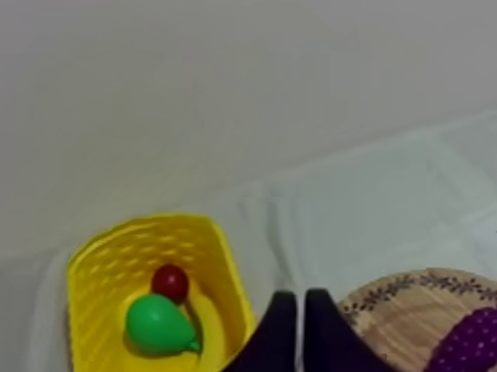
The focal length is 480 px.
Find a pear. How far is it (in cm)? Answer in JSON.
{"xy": [159, 326], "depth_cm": 51.3}
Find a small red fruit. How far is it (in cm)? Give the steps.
Pixel: (169, 283)
Edges: (155, 274), (188, 290)
Size in the image = sqrt((188 - 155)^2 + (290 - 274)^2) = 37 px
Real size ≈ 4.7 cm
Distance from the camera = focal length * real size / size in the image = 480 * 4.7 / 37 = 61.0 cm
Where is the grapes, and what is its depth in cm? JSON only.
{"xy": [471, 344], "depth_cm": 50.0}
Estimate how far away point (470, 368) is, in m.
0.482
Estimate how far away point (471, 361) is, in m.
0.486
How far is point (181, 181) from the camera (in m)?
0.695
